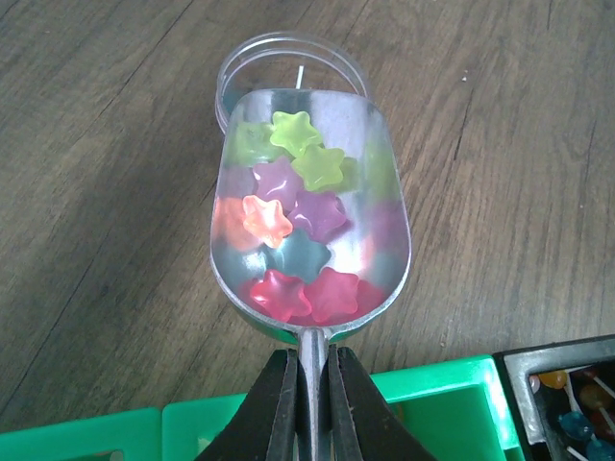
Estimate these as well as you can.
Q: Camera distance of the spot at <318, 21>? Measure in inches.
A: 11.9
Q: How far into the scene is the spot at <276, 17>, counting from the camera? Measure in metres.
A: 0.298
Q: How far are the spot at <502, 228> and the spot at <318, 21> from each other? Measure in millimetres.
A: 215
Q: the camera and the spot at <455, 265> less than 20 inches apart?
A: yes
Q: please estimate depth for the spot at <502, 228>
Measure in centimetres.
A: 25.9
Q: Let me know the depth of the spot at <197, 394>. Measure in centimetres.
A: 19.3
